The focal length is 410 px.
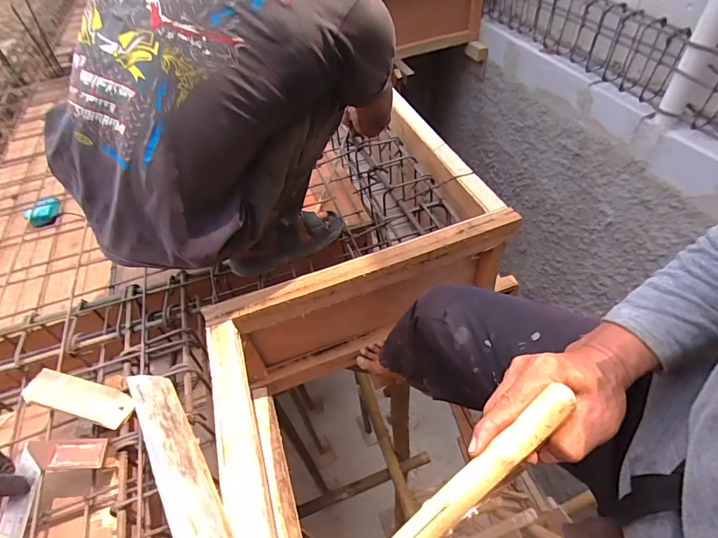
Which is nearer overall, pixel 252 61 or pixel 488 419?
pixel 488 419

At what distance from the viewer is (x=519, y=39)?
237.0cm

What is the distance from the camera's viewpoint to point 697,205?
1.53 meters

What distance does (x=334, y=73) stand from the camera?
562 mm

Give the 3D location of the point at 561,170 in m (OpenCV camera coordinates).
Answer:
(1.099, -0.536, 2.197)

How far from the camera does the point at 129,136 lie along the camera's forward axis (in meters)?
0.52

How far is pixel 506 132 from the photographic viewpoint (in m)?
2.51

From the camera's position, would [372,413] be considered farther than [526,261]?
No

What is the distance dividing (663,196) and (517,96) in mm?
1071

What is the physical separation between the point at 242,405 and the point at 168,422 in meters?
0.11

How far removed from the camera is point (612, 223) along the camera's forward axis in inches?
75.38

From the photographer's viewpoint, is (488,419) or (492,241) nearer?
(488,419)

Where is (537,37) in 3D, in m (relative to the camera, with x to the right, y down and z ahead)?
(0.959, -1.251, 2.188)

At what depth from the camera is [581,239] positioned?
219.1 cm

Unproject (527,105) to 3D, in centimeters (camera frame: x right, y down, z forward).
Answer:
(94.7, -92.0, 228.1)

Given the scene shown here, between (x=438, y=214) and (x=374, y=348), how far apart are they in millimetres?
384

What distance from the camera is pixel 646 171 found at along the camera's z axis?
1682mm

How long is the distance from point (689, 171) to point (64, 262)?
2.07 meters

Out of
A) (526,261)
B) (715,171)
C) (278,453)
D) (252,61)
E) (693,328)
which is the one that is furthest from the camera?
(526,261)

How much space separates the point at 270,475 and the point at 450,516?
60.5 centimetres

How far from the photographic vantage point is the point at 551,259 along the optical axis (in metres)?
2.49

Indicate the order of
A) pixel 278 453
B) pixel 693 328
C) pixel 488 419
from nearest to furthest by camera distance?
pixel 488 419 < pixel 693 328 < pixel 278 453

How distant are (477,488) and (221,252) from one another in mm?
488
